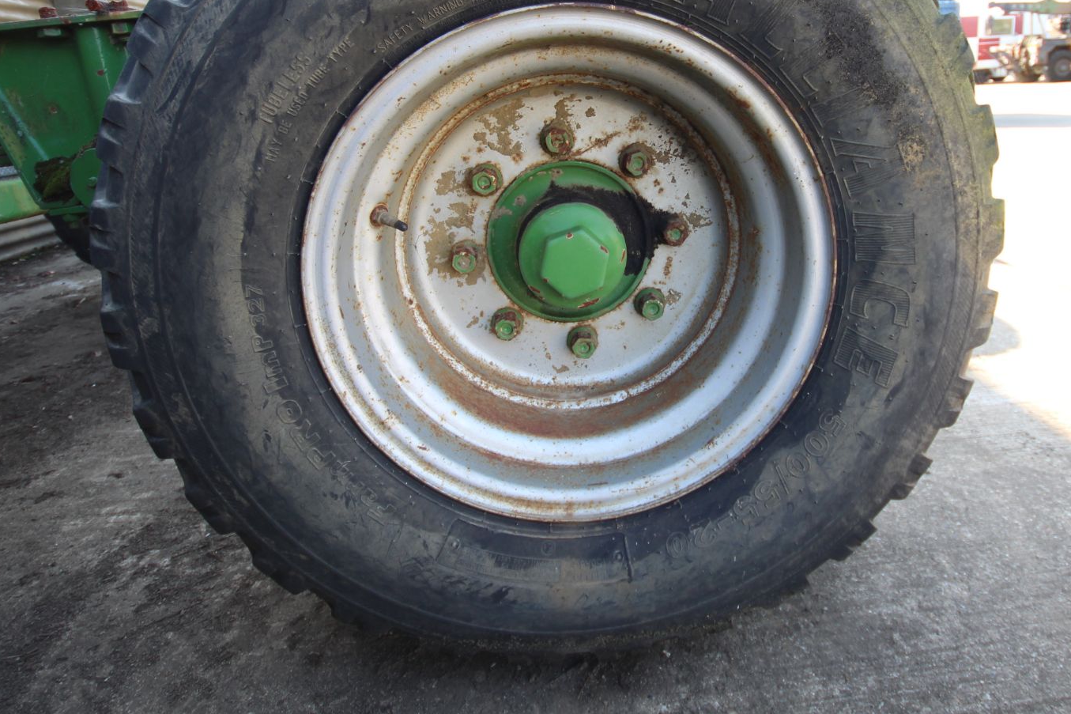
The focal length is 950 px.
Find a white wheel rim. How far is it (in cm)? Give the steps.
Location: (529, 378)
Edge pixels: (311, 332), (825, 196)
Apparent size = √((825 - 311)² + (332 - 196)²) = 532 px
Actual size ≈ 64.6 cm
Depth = focal length · actual size / apparent size = 950 · 64.6 / 532 = 115.4 cm
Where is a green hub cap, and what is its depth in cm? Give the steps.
Location: (567, 241)
Edge pixels: (561, 320), (573, 160)
Apparent size = √((573 - 561)² + (320 - 160)²) = 160 px
Actual size ≈ 20.0 cm
Depth = focal length · actual size / apparent size = 950 · 20.0 / 160 = 118.8 cm
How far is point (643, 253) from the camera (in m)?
1.223
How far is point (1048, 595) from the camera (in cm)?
130.7
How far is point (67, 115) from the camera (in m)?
1.735
